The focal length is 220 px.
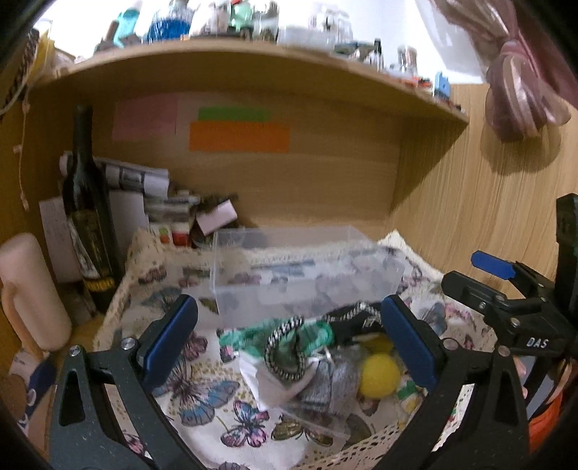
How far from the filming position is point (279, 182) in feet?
1.56

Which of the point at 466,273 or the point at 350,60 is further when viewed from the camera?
the point at 466,273

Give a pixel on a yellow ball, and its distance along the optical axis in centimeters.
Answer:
[379,376], 16.4 centimeters

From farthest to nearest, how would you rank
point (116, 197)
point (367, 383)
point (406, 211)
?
point (406, 211) > point (116, 197) > point (367, 383)

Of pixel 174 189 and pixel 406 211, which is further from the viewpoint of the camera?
pixel 406 211

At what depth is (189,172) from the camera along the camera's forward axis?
0.41 m

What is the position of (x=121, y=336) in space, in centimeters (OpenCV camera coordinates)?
(-20.8, 12.8, 19.6)

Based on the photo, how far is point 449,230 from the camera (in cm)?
40.2

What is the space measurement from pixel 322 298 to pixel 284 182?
0.29m

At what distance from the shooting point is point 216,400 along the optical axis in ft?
0.51

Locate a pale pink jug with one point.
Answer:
[32, 297]

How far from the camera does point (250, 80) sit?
30.2 cm

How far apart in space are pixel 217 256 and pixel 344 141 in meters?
0.39

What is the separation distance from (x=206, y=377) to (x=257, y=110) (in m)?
0.45

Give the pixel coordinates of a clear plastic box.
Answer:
(303,275)

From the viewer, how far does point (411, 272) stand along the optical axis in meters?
0.41

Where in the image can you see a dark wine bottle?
(88, 217)

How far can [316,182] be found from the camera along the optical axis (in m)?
0.50

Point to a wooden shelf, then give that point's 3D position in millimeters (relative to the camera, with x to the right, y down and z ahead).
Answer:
(252,69), at (-50, -228, 244)

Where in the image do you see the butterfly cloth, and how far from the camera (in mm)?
(202, 391), 162 mm

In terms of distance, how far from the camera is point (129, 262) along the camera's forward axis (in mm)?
284

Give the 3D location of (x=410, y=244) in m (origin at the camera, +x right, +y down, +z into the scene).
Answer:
(0.321, 0.028, 0.522)

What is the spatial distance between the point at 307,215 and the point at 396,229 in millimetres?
263
